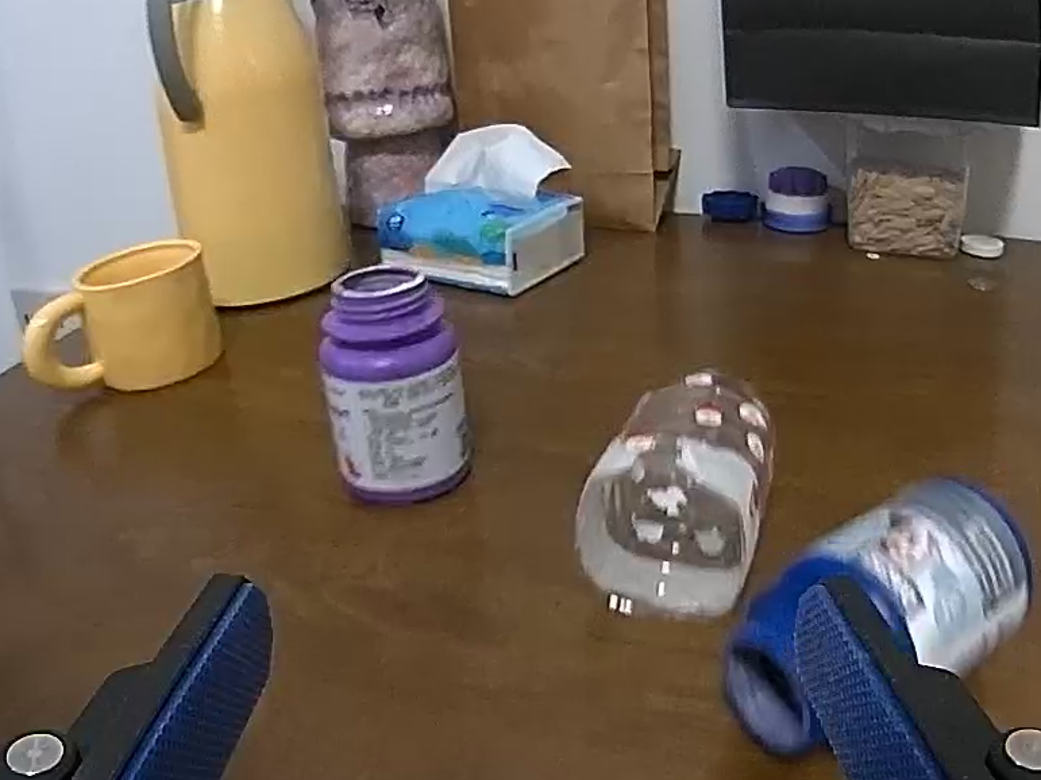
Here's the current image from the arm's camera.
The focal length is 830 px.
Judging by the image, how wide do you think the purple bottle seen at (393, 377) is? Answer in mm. Approximately 60mm
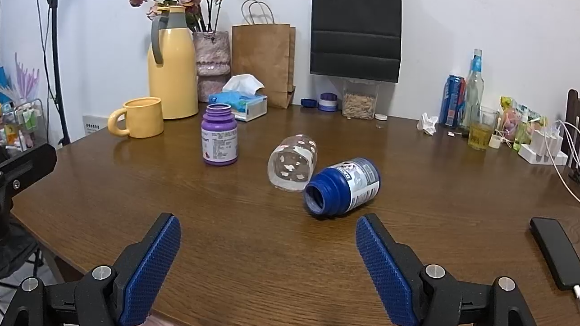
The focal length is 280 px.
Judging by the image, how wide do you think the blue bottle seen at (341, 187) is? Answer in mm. Approximately 61mm
